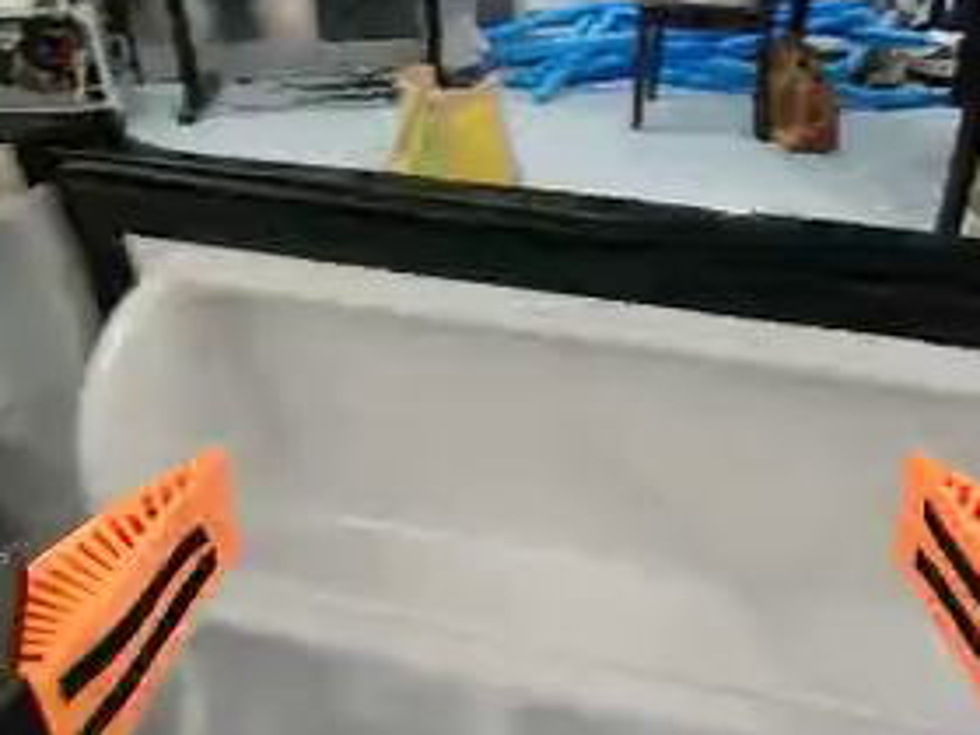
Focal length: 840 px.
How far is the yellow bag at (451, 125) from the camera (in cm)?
247.2
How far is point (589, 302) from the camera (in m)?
0.285
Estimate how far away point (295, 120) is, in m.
3.035
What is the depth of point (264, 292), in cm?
31.6
